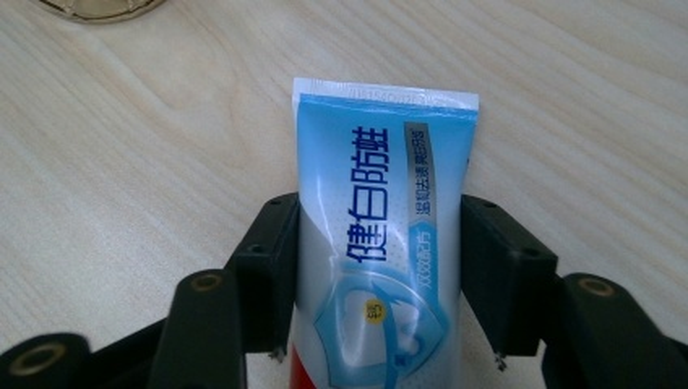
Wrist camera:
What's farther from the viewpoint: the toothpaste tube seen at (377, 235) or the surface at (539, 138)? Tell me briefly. The surface at (539, 138) sits farther back.
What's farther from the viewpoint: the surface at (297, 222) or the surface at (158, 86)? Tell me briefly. The surface at (158, 86) sits farther back.
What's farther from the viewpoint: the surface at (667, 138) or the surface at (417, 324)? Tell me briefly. The surface at (667, 138) sits farther back.
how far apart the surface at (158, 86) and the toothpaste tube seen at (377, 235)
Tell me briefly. Somewhere around 9.3 cm.
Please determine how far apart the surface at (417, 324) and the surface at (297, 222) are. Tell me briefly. 3.8 cm
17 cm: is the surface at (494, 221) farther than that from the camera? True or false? false
